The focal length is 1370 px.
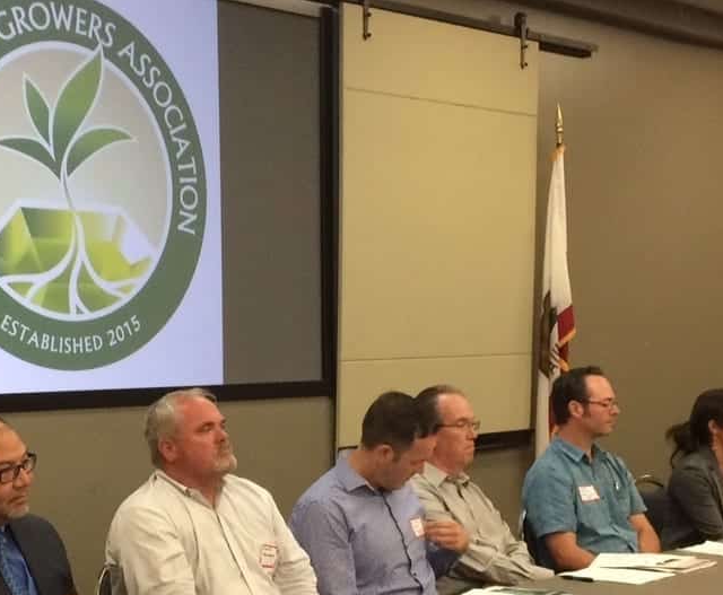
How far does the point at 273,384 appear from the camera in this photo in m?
5.22

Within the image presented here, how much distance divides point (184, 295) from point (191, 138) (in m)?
0.57

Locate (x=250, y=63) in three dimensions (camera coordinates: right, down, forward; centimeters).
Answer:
(-41, -87, 516)

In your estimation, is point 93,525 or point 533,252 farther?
point 533,252

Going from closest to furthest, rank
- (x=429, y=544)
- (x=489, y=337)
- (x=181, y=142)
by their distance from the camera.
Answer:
(x=429, y=544), (x=181, y=142), (x=489, y=337)

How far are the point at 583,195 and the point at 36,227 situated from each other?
317 cm

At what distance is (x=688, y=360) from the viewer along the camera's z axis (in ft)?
24.2

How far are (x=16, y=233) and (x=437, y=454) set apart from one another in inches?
60.8

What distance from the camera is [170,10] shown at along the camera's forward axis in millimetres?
4881

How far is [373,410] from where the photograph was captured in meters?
3.68

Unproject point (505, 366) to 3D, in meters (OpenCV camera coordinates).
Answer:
(0.65, 0.31, 6.17)

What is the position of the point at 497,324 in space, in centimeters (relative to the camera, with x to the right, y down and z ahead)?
(61, 12, 613)

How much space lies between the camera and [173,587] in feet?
10.4

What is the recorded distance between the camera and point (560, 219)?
6.35 metres

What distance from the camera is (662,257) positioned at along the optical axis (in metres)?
7.22

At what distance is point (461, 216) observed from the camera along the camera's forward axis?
5.93 meters

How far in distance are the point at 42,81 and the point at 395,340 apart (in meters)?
1.81

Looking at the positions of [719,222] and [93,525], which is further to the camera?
[719,222]

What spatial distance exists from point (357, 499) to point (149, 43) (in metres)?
1.96

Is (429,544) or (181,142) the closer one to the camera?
(429,544)

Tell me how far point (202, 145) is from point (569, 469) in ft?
5.81

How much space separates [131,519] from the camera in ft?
10.6

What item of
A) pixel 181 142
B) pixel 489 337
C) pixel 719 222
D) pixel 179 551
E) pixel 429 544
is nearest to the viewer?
pixel 179 551
